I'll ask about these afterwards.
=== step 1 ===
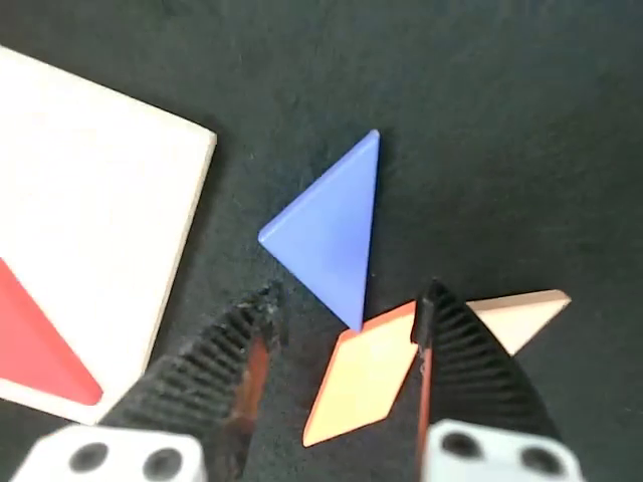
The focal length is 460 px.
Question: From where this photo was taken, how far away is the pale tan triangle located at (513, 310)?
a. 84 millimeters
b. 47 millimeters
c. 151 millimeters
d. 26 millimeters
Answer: c. 151 millimeters

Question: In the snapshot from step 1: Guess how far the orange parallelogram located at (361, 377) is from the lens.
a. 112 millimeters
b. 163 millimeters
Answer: b. 163 millimeters

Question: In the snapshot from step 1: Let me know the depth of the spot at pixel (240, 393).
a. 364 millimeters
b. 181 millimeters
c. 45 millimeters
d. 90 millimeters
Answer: d. 90 millimeters

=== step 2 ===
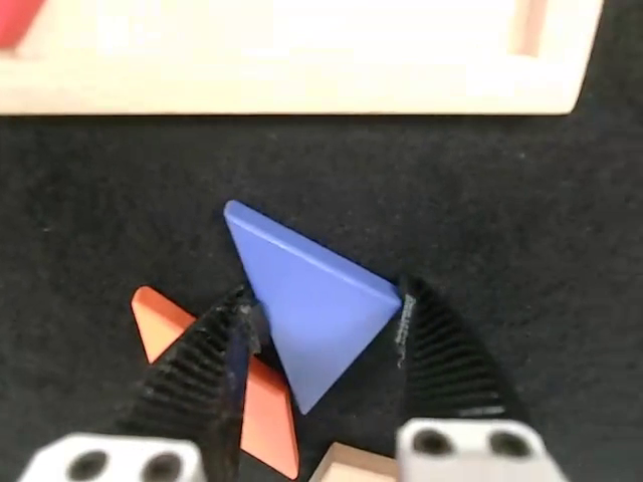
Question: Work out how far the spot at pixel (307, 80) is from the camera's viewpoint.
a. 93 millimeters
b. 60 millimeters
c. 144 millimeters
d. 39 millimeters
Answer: a. 93 millimeters

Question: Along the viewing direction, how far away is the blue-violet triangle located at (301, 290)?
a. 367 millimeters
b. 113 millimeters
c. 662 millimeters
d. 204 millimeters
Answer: b. 113 millimeters

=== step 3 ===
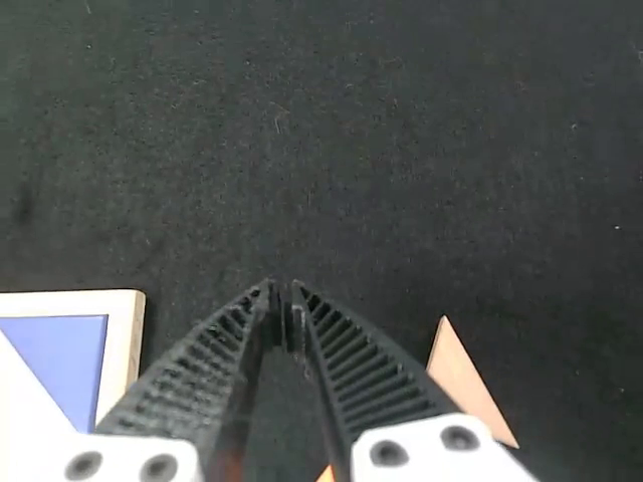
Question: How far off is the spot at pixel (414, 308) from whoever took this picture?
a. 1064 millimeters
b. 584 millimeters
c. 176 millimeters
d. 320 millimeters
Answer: c. 176 millimeters

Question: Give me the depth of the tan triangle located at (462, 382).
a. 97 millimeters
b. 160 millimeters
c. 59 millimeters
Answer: b. 160 millimeters

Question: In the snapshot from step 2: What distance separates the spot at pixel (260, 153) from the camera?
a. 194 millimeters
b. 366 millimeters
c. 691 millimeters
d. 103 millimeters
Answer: d. 103 millimeters

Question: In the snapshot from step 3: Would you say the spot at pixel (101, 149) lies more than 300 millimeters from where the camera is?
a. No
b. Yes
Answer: a. No

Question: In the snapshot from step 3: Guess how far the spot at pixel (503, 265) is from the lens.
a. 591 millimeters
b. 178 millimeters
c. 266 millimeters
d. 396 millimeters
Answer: b. 178 millimeters

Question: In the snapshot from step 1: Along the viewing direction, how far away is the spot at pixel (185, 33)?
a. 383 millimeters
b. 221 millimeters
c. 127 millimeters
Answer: c. 127 millimeters

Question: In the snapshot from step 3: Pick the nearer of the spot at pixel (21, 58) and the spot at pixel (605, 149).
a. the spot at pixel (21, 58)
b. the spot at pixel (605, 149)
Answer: b. the spot at pixel (605, 149)

